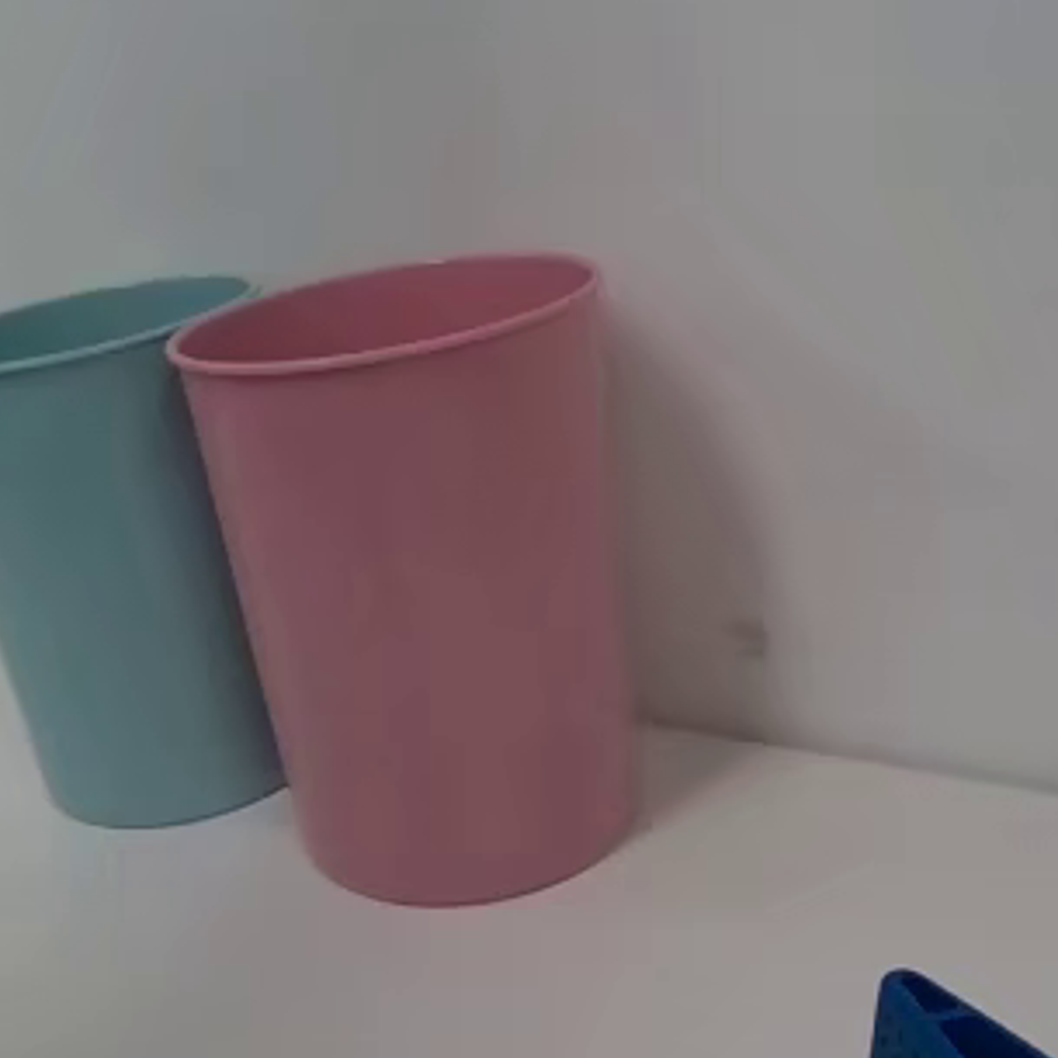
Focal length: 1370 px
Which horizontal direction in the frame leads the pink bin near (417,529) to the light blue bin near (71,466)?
left

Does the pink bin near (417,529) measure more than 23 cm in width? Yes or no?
no

